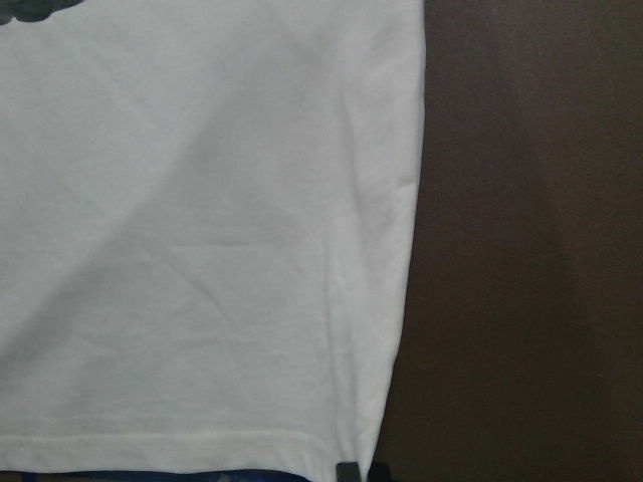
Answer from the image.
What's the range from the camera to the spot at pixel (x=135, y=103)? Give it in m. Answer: It's roughly 0.245 m from the lens.
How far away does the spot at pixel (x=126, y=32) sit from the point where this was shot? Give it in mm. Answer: It's roughly 245 mm from the lens.
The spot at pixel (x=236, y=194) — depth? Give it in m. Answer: 0.232 m, roughly.
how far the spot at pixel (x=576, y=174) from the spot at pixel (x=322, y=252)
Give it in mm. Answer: approx 117 mm
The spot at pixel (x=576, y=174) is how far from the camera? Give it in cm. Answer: It's 19.9 cm away.
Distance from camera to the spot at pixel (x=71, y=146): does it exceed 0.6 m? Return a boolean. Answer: False
